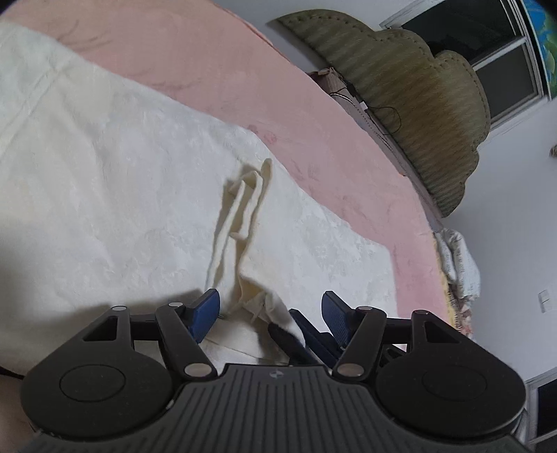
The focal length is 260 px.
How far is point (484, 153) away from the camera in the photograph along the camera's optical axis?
4.656 feet

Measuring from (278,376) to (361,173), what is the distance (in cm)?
52.5

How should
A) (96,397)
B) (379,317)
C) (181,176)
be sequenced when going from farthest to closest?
(181,176) > (379,317) > (96,397)

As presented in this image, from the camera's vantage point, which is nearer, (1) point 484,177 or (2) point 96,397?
(2) point 96,397

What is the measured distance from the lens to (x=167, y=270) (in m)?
0.15

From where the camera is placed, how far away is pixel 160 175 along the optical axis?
0.569 feet

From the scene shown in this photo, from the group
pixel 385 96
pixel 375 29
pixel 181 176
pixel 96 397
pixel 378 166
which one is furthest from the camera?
pixel 385 96

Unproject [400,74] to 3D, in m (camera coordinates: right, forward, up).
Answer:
(0.703, 1.122, 0.894)

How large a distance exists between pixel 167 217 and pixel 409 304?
44.7 centimetres

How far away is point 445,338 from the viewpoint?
72 mm

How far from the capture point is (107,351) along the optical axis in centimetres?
6.1

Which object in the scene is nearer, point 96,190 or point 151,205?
point 96,190

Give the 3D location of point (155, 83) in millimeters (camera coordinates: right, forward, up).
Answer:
(-115, 200, 146)

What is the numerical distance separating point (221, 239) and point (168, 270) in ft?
0.16

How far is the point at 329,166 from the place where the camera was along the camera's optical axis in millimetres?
406

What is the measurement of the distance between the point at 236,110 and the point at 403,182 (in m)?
0.77

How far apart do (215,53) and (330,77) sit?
3.306 feet

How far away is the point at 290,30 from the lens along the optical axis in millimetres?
1011

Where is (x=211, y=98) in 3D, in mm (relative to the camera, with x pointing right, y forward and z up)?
(-71, 256, 153)

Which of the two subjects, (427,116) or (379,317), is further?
(427,116)

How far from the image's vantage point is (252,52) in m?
0.40

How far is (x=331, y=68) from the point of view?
44.42 inches

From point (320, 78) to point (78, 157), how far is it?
128.7 cm
